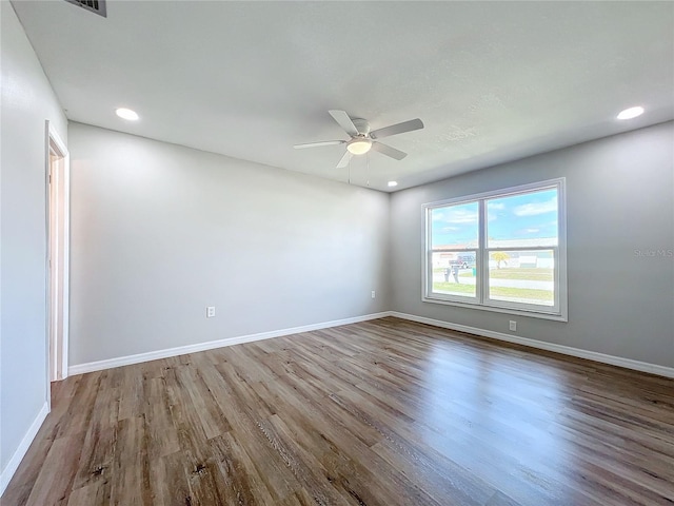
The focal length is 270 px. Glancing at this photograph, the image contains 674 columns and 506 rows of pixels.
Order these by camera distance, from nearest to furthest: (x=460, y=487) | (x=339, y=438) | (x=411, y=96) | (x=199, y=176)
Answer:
(x=460, y=487)
(x=339, y=438)
(x=411, y=96)
(x=199, y=176)

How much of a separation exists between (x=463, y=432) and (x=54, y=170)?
419 centimetres

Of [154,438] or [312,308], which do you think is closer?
[154,438]

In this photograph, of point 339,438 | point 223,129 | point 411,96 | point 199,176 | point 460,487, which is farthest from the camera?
point 199,176

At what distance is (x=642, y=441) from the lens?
1.77 meters

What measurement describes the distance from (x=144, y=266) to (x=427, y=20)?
3.47m

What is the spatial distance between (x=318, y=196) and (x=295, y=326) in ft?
7.06

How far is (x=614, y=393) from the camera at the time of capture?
2.38 metres

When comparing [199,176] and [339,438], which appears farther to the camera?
[199,176]

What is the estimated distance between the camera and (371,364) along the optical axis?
306 centimetres

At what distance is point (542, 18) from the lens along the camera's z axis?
5.10ft

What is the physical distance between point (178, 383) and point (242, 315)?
4.19ft

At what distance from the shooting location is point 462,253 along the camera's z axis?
4.51 metres

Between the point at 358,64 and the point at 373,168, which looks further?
the point at 373,168

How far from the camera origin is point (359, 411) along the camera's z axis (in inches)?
83.5

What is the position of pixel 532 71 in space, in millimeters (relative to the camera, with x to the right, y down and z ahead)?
(1421, -1322, 1980)

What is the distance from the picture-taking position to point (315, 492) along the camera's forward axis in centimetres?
139

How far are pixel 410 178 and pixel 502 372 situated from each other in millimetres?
3155

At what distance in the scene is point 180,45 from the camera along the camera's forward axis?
177 centimetres

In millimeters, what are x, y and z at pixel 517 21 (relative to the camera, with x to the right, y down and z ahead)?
(1046, -1339, 1577)

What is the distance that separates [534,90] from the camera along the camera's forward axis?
2.20 meters

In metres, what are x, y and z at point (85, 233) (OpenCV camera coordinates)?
(-2.61, -0.20, 2.83)

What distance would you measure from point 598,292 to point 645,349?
0.65 m
